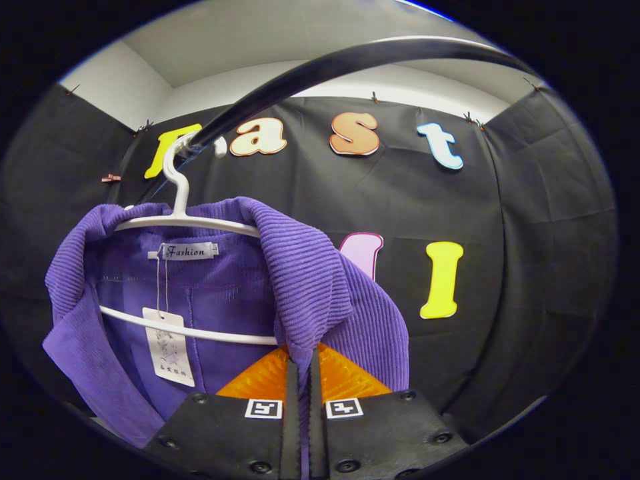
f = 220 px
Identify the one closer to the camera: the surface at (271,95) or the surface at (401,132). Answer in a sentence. I'd say the surface at (271,95).
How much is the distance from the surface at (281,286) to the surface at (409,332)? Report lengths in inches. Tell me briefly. approx 24 in
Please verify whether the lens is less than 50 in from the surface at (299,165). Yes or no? yes
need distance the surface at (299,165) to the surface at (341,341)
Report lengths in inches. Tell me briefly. roughly 27 in
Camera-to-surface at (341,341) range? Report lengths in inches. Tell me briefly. Around 5 in.
